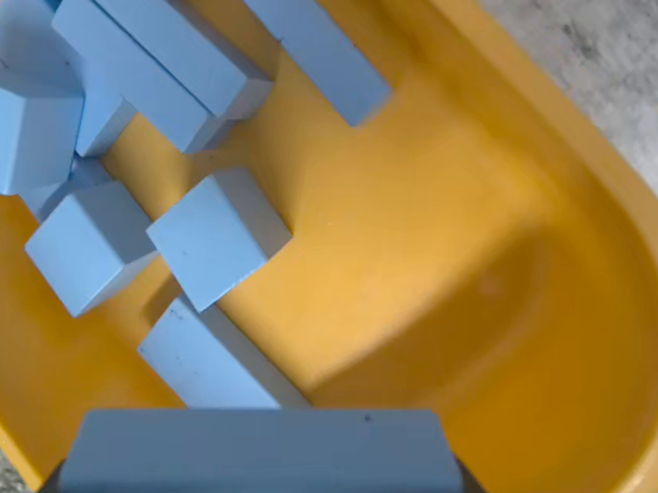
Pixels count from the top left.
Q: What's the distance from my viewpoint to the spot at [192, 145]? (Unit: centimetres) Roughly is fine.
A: 16 centimetres.
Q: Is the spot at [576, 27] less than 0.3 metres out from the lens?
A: Yes.
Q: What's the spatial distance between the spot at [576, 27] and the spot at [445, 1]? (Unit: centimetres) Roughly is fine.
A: 8 centimetres.
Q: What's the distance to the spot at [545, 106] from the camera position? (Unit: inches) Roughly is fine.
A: 4 inches.
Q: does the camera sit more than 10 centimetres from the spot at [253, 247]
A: Yes.
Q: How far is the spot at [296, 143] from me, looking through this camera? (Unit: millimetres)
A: 180 millimetres.
